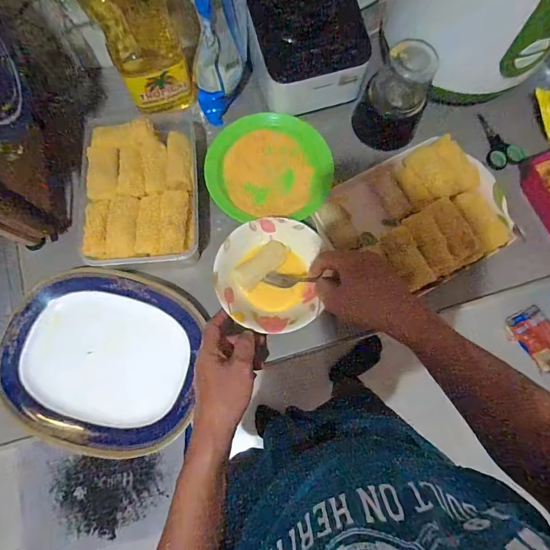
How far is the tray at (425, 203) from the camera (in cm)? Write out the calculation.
Edges: (331, 246), (485, 167)
Physical size ≈ 26.1 cm
Size in pixels = √((485 − 331)² + (246 − 167)²) = 173 px
Focal length ≈ 360 px
Depth = focal length × physical size / size in pixels = 360 × 26.1 / 173 = 54.3 cm
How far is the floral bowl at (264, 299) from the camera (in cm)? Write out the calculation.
Edges: (268, 217), (268, 334)
Physical size ≈ 17.4 cm
Size in pixels = 334 − 217 = 117 px
Depth = focal length × physical size / size in pixels = 360 × 17.4 / 117 = 53.5 cm
